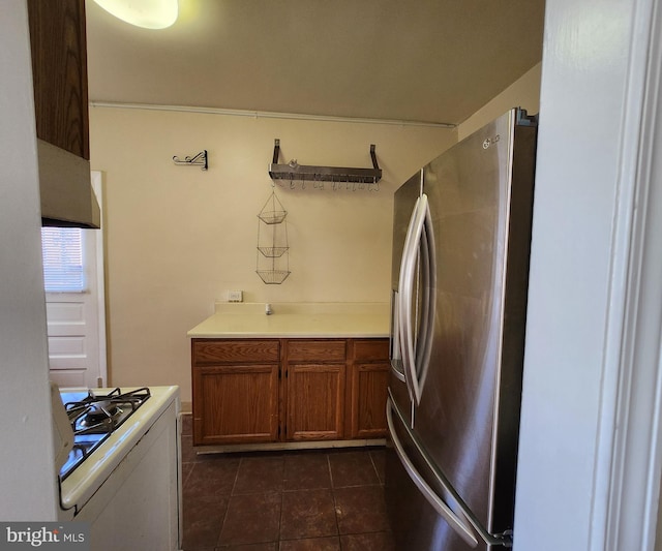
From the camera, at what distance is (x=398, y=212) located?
1.38m

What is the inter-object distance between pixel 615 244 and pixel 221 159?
102 inches

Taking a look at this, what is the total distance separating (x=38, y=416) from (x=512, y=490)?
980 millimetres

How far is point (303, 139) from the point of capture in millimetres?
2467

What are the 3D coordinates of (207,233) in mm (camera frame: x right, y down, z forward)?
(-1071, -367, 2438)

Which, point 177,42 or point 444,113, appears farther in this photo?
point 444,113

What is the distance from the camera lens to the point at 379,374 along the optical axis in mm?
1945

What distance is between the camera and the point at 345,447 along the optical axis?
2.02 meters

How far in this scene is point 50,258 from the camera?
2289 millimetres

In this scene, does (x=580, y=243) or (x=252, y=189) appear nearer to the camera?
(x=580, y=243)

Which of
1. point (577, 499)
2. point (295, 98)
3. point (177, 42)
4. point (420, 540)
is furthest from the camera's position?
point (295, 98)

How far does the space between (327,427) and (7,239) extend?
6.37 feet

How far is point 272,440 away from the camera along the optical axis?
1883 millimetres

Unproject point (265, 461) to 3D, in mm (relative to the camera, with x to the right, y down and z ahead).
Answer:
(-441, 1249, 1888)

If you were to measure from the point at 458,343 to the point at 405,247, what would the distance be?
1.27ft

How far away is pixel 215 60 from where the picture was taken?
178cm

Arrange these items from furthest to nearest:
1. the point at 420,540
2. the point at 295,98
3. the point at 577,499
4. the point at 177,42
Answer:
the point at 295,98
the point at 177,42
the point at 420,540
the point at 577,499

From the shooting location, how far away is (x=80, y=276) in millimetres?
2336

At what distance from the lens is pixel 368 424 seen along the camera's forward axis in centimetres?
195

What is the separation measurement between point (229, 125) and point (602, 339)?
271 cm

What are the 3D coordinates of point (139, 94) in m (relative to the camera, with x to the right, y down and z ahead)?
(-1.48, -1.40, 2.18)

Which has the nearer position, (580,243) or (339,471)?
(580,243)

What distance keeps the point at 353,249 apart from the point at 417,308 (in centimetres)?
156
